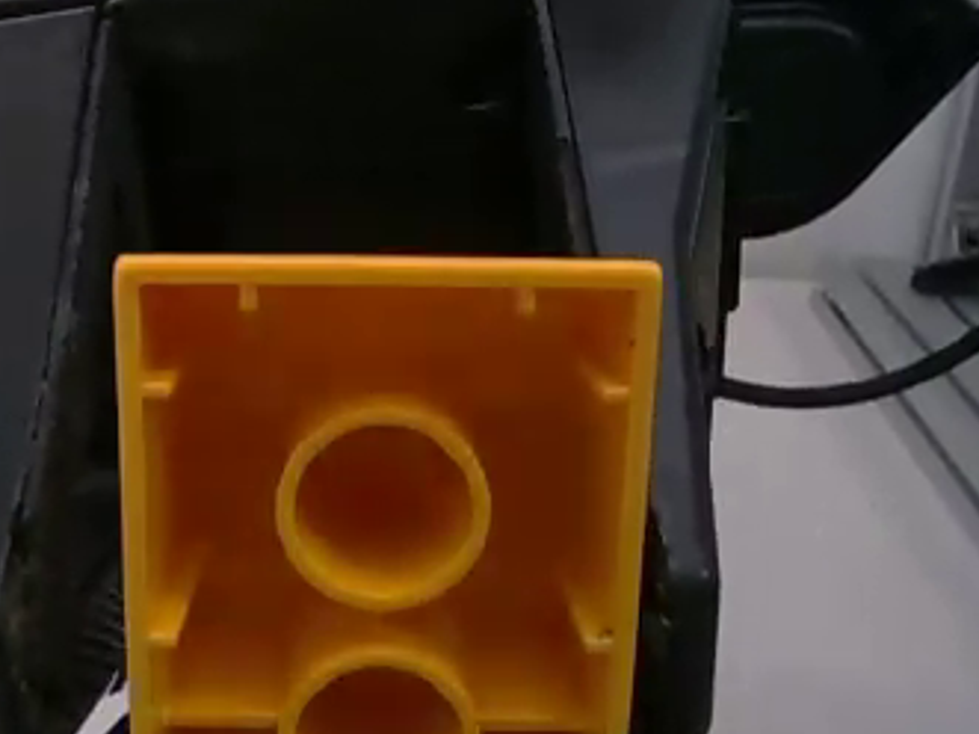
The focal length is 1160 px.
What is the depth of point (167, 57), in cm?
13.1
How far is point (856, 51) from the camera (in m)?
0.202
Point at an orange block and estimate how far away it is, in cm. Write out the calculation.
Position in the image: (385, 451)
Edge pixels: (131, 657), (631, 657)
Apparent span = 631 − 131 = 500 px
True span ≈ 3.2 cm
Distance from the camera = focal length × true span ÷ apparent span = 1160 × 3.2 ÷ 500 = 7.4 cm
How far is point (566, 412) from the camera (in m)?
0.077
